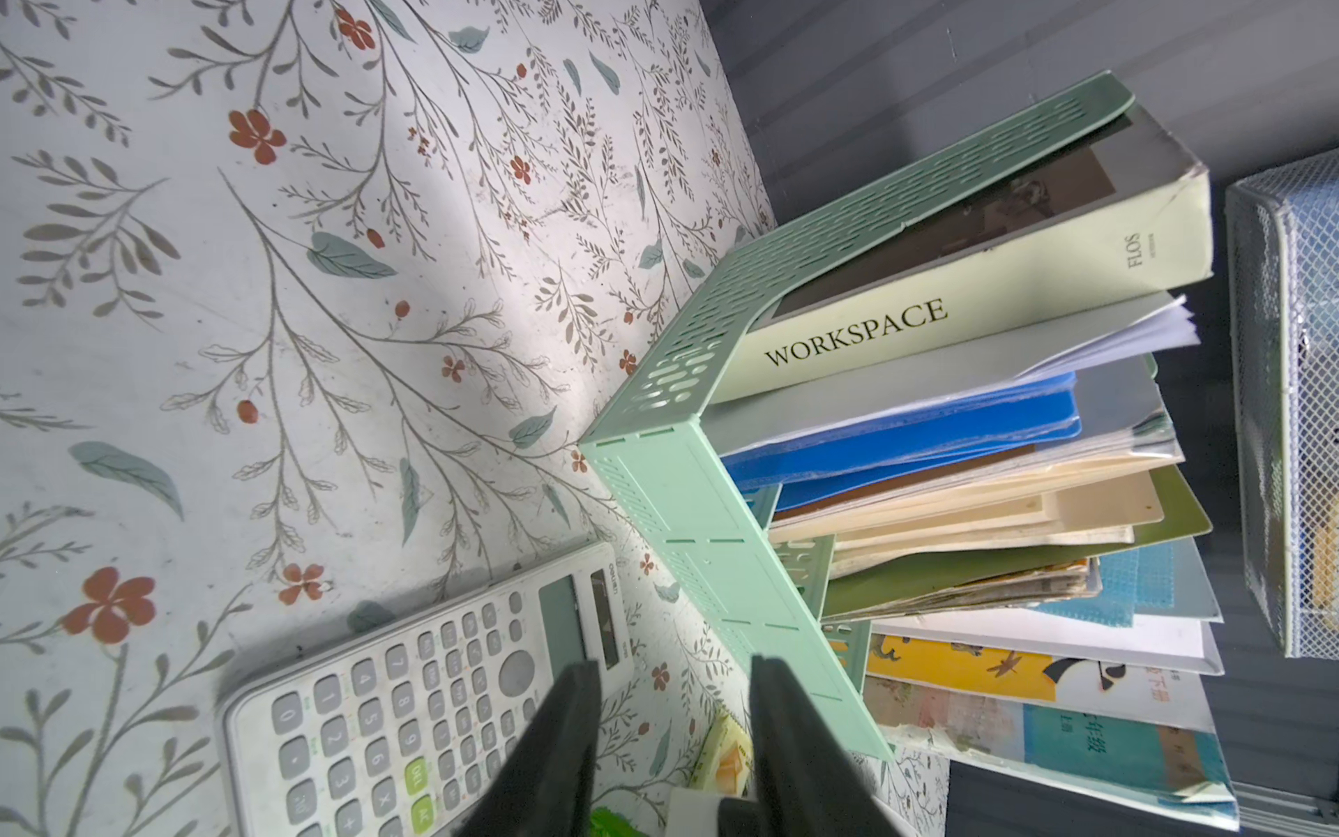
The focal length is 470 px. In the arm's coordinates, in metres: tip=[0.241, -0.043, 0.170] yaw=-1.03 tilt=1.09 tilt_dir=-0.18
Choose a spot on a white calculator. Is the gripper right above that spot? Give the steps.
White calculator: pixel (406, 709)
Spot straight below the gripper: (366, 616)
Error right in the picture: about 0.013 m
Error up in the picture: about -0.032 m
Picture right, in the arm's axes = (cos(yaw), sin(yaw)) = (cos(-1.03), sin(-1.03)) = (0.515, -0.857)
Picture up, in the arm's axes = (-sin(yaw), cos(yaw)) = (0.857, 0.515)
Move = error right * picture right + error up * picture up = 0.013 * (0.515, -0.857) + (-0.032) * (0.857, 0.515) = (-0.021, -0.028) m
Target = tip + move = (0.241, -0.043) + (-0.021, -0.028) = (0.220, -0.071) m
Distance to move = sqrt((-0.021)^2 + (-0.028)^2) = 0.035 m
Lined up (within 0.02 m)? 0.035 >= 0.02, so no
